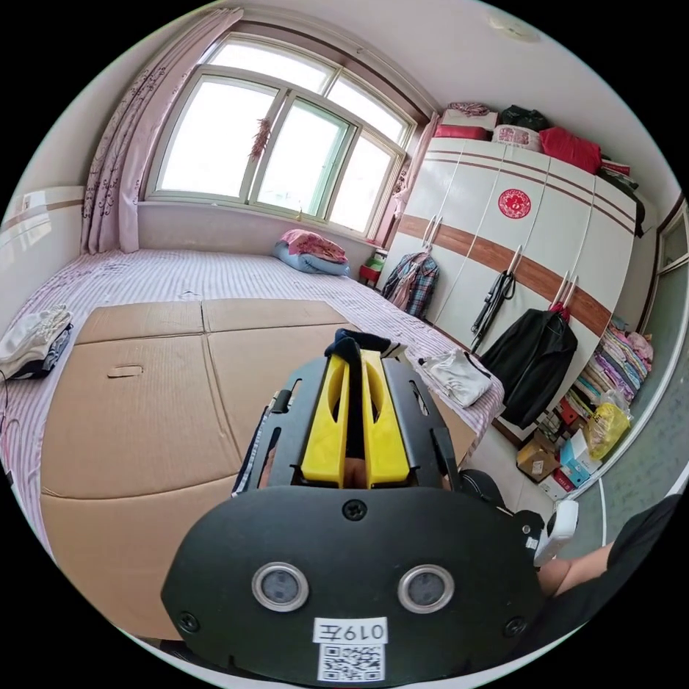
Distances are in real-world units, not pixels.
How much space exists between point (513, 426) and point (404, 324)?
5.545 feet

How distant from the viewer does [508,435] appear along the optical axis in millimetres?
1671

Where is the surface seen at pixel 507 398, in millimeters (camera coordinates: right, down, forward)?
(1611, 526, 1616)

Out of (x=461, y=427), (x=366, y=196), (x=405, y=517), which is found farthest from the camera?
(x=366, y=196)

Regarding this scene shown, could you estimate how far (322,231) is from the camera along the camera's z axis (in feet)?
7.74

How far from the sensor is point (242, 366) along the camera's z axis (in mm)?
602

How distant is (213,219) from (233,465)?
2.23 m

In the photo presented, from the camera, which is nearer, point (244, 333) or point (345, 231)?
point (244, 333)

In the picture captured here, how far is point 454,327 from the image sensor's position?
2.18 metres

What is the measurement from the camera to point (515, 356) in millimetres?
1550

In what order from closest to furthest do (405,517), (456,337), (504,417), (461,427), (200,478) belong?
(405,517) → (200,478) → (461,427) → (504,417) → (456,337)

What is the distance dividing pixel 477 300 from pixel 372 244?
182.7 cm

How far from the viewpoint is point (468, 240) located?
75.39 inches

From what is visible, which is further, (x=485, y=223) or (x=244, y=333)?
(x=485, y=223)

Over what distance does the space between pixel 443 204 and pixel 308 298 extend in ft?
7.11

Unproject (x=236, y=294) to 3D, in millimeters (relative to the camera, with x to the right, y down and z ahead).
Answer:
(-623, -291, 1076)

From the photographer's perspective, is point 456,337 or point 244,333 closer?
point 244,333

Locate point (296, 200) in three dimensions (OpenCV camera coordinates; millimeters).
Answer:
(-630, -1860, 2269)

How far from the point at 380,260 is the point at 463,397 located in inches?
101.77

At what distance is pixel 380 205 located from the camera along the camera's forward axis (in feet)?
9.62

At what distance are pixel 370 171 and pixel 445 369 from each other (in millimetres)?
3175

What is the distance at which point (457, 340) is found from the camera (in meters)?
2.15

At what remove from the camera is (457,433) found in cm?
63.3
